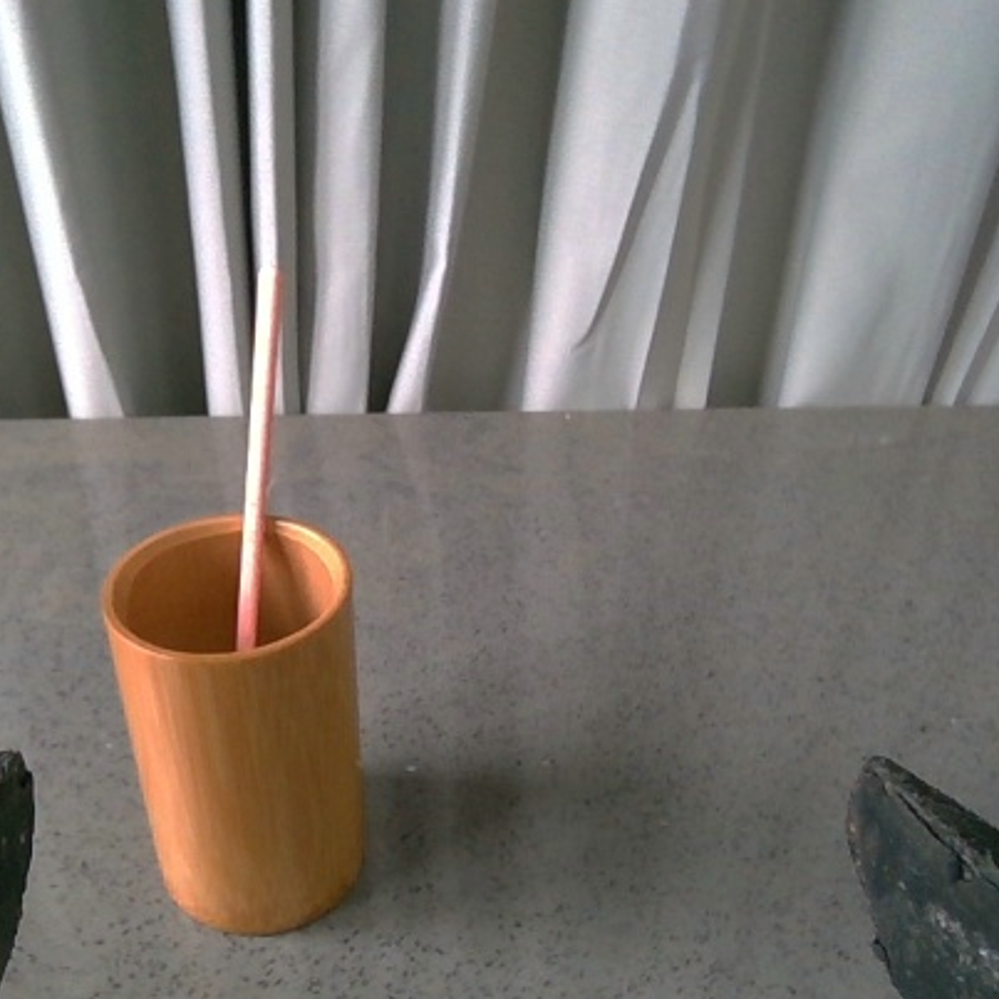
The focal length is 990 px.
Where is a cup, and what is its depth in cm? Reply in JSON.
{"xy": [246, 737], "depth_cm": 30.3}
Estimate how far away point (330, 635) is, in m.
0.305
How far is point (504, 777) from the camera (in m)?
0.421
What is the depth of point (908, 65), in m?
0.569
